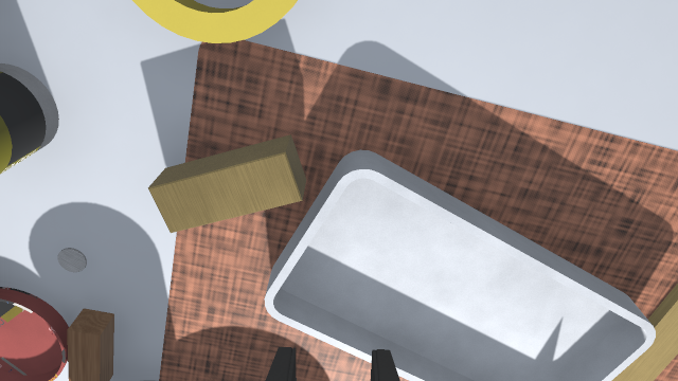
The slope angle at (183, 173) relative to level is 90°.
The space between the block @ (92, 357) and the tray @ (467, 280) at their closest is 12.9 cm.
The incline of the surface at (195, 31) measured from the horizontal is 0°.
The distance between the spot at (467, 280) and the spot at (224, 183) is 18.6 cm.
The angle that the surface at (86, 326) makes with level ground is 90°.
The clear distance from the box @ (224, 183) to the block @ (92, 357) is 11.5 cm.
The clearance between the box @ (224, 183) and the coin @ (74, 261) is 8.8 cm.
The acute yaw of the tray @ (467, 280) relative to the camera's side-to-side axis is 30°.
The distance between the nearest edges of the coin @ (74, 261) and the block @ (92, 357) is 3.5 cm.
